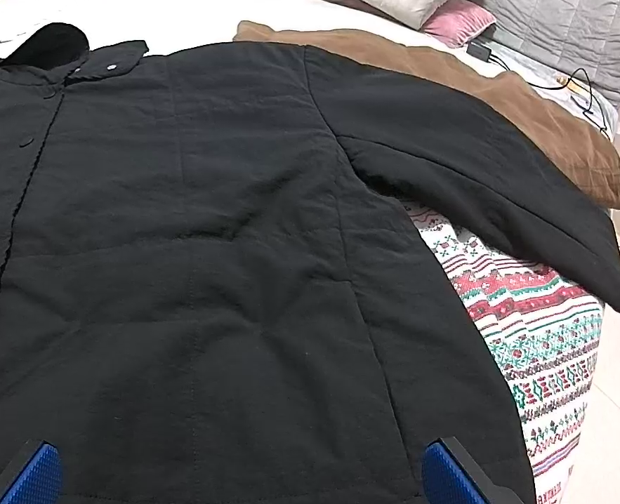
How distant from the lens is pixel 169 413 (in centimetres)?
17.0

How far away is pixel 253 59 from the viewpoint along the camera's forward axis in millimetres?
418

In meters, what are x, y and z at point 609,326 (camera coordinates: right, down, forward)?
(0.299, 0.058, 0.349)

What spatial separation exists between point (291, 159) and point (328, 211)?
0.194ft

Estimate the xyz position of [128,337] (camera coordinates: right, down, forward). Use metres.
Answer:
(-0.087, 0.040, 0.194)

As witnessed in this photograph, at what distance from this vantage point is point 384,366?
210 millimetres

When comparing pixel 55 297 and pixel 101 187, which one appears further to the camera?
pixel 101 187

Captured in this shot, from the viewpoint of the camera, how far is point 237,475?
156mm

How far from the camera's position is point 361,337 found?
0.723ft

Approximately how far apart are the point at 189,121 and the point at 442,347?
10.47 inches

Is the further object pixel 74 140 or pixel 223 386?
pixel 74 140

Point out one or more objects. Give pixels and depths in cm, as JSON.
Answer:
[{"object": "bed", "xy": [545, 345], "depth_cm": 29.5}]

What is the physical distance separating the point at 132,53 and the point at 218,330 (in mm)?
407

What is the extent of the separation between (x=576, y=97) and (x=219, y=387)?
1.452 metres

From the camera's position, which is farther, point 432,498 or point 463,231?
point 463,231

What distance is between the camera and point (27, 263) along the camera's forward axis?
0.210 metres

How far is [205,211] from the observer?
269 millimetres

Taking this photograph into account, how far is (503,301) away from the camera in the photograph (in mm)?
312
